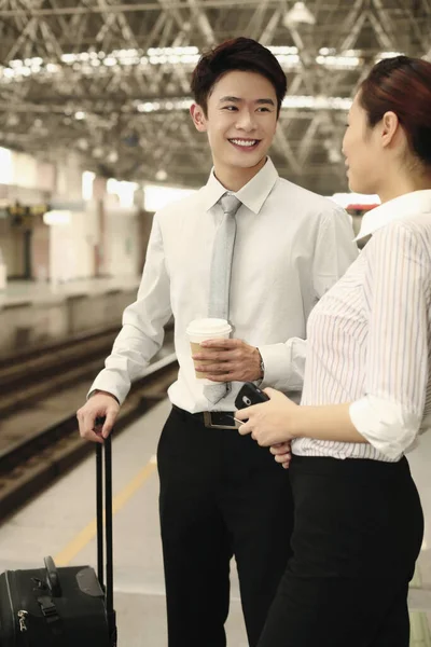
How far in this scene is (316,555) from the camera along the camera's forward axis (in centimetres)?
150

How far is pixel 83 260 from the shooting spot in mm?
33594

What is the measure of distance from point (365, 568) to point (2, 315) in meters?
17.7

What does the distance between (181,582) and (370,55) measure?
1481cm

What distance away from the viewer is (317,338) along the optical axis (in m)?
1.53

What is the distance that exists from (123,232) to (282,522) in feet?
121

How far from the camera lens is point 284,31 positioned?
18359mm

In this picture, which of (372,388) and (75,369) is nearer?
(372,388)

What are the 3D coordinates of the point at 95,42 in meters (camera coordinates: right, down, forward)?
(-2.80, -6.53, 18.59)

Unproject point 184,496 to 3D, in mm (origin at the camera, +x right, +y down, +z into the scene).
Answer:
(-81, 456, 2105)

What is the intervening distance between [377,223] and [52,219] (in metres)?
28.3

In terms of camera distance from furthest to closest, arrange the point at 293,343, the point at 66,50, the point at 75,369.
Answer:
the point at 66,50, the point at 75,369, the point at 293,343

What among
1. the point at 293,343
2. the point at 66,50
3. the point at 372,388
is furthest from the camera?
the point at 66,50

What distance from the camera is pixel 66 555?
4441 mm

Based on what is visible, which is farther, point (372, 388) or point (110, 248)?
point (110, 248)

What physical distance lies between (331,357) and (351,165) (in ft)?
1.27

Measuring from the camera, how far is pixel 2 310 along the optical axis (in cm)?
1931

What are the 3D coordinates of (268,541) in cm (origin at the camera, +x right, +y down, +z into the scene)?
(13, 55, 200)

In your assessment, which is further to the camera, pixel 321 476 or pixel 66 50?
pixel 66 50

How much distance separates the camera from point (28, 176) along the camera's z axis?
88.3 feet

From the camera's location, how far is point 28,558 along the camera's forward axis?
14.9 ft

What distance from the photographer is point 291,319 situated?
2090 mm

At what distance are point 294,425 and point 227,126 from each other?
35.7 inches
